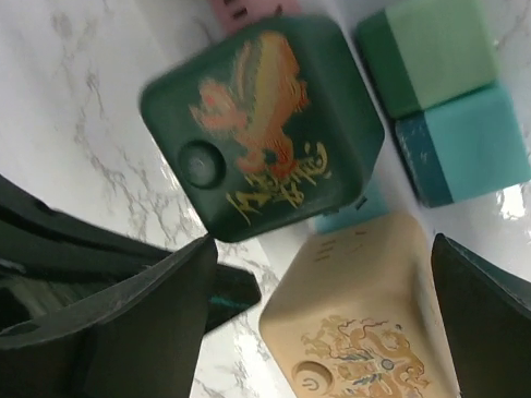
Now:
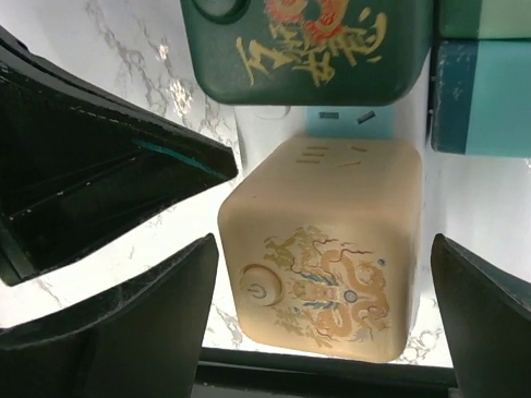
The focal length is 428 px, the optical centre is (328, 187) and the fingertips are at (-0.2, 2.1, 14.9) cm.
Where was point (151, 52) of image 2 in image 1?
[130, 172]
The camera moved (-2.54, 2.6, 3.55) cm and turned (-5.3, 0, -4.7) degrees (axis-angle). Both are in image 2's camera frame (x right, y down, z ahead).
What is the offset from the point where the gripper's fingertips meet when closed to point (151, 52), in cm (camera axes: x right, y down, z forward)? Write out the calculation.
Match in image 1: (130, 172)
Lens distortion: small
Without the rotation = (130, 172) rotated by (5.3, 0, 4.7) degrees = (132, 116)
Parallax in y = 116 - 52 = 64 px
Pixels from centre = 116 - 187 = -71 px
Depth = (focal length * move down - pixels from centre * move ahead) / parallax = (428 * 2.6 - (-71) * 3.55) / 64 = (1112.8 - (-252.05)) / 64 = 1364.85 / 64 = 21.3 cm
Right of the camera = (x - centre x) * depth / focal length = (151 - 328) * 21.3 / 428 = -8.8 cm
Down from the camera = (y - centre y) * depth / focal length = (52 - 187) * 21.3 / 428 = -6.7 cm
Offset = (right, down, depth) - fingertips = (-8.8, -6.7, 21.3) - (-0.2, 2.1, 14.9) = (-8.6, -8.8, 6.4) cm
Between the fingers? no
